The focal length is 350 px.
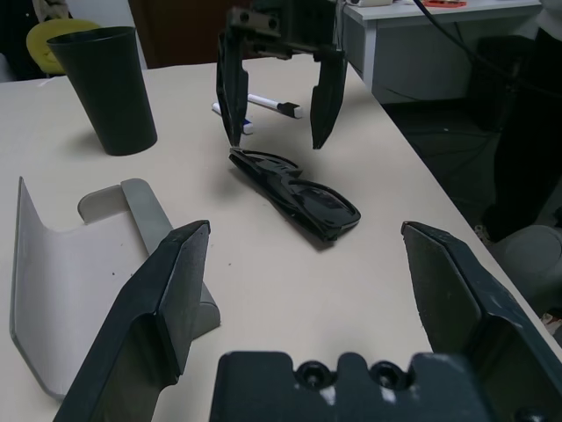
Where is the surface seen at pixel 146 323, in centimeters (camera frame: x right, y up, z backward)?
(-3.0, -2.5, -7.8)

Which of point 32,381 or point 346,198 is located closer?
point 32,381

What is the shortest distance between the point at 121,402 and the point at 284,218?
0.663 ft

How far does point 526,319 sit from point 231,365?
0.062 m

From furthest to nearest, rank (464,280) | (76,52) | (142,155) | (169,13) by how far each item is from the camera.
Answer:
(169,13) → (142,155) → (76,52) → (464,280)

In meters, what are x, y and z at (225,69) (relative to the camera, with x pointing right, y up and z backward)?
(-0.039, 0.101, -0.242)

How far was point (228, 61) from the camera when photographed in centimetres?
24.0

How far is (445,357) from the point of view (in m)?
0.061

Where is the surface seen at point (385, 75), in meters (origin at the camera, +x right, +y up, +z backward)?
(0.592, 0.778, -1.939)

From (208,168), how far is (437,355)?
0.303 metres

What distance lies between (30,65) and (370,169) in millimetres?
1865

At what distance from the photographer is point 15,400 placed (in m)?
0.169

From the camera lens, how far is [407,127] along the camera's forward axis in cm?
191.5

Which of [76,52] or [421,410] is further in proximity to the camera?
[76,52]

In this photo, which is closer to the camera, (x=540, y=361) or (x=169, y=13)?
(x=540, y=361)

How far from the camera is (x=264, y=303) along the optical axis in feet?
0.661

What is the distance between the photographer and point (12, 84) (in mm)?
693

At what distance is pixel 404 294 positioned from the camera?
19.7cm

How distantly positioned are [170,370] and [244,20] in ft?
0.743

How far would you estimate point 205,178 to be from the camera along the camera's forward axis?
32.3 cm

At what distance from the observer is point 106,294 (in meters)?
0.217

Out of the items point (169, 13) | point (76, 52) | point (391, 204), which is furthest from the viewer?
point (169, 13)

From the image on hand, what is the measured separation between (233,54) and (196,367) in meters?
0.201
